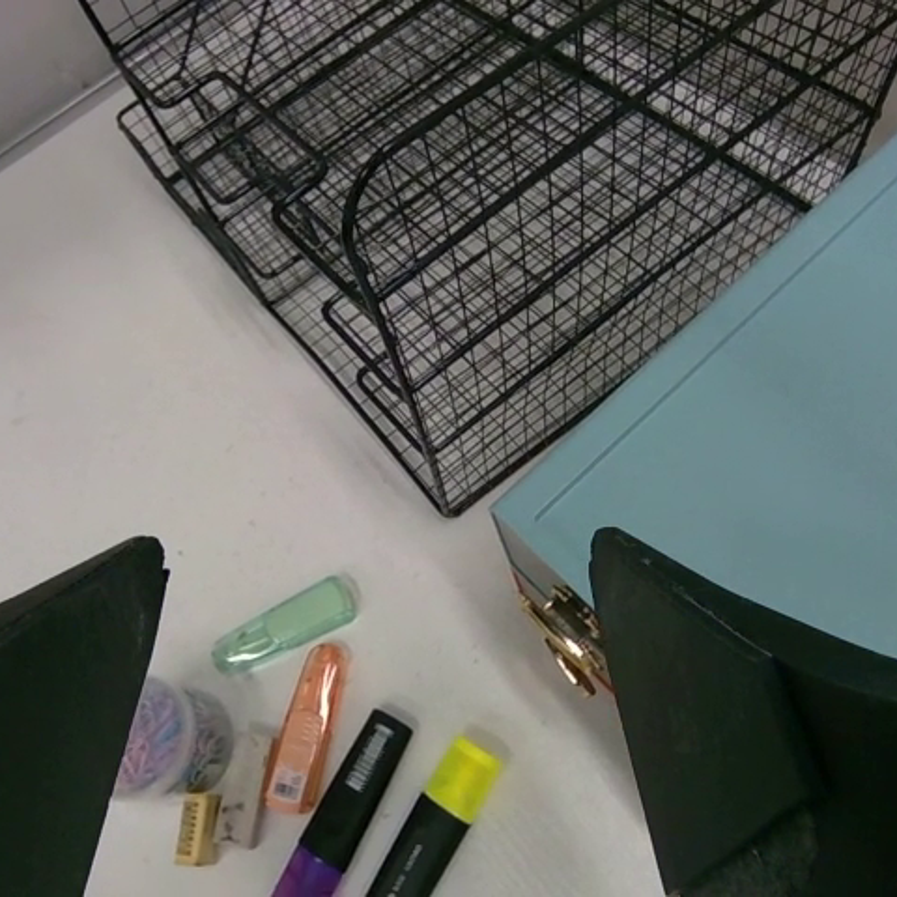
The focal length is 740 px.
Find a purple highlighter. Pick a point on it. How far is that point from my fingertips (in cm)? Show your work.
Where the fingertips would meet: at (375, 549), depth ≈ 14.9 cm
Purple highlighter: at (333, 832), depth ≈ 35.2 cm
Forward = object depth − fingertip depth = 35.2 − 14.9 = 20.3 cm
Right of the fingertips ≈ -2.8 cm
Down from the fingertips ≈ 16.3 cm
Total distance = √(forward² + right² + down²) = √(20.3² + (-2.8)² + 16.3²) = 26.2 cm
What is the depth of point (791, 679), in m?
0.075
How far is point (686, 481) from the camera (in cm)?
25.4
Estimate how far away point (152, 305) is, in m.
0.556
